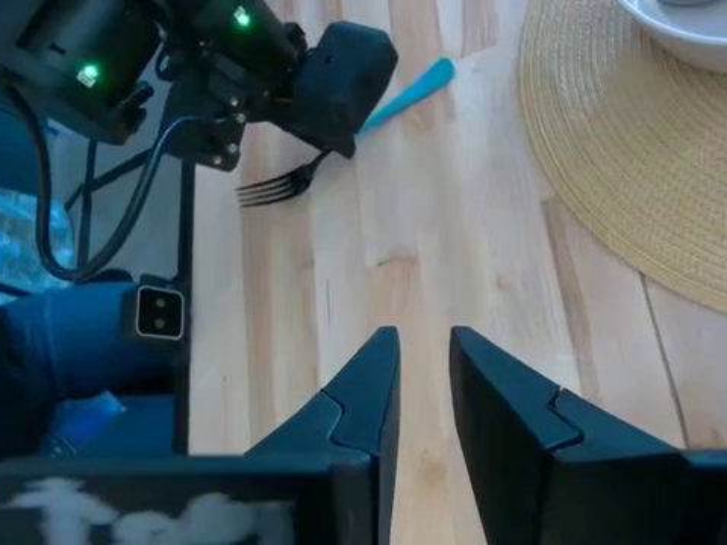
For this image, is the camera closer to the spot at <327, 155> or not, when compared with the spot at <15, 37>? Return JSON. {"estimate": false}
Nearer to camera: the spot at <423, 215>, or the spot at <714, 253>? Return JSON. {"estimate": "spot at <714, 253>"}
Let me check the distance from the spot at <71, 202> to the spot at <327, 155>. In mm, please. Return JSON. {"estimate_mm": 2354}
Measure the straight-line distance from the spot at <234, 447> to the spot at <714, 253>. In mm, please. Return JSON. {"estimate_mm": 354}
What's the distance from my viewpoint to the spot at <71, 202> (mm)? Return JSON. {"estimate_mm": 2343}
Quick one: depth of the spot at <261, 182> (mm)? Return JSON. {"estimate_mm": 446}
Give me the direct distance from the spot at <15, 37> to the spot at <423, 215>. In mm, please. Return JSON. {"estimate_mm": 241}
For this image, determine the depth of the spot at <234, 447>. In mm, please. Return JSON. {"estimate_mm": 394}
